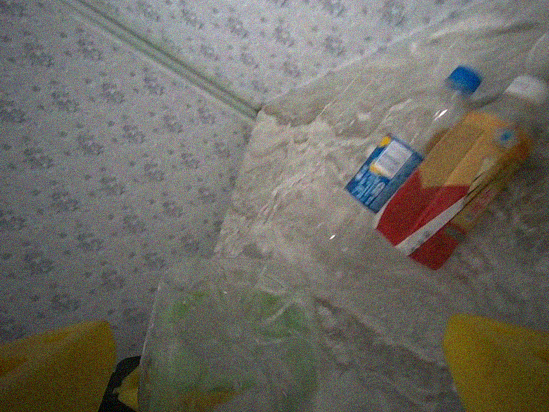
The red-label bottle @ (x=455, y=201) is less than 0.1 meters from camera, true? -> nope
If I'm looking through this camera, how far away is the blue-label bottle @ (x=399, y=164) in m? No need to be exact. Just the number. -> 0.35
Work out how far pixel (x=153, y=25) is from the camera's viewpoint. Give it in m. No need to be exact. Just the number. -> 0.64
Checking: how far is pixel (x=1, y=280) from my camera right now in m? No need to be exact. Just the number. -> 0.55
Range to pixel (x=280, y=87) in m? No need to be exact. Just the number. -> 0.73
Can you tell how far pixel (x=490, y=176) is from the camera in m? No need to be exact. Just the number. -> 0.28
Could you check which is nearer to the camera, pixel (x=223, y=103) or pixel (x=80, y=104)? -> pixel (x=80, y=104)
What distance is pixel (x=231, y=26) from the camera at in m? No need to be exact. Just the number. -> 0.59
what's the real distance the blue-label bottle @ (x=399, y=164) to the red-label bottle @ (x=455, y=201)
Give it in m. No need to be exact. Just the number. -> 0.08
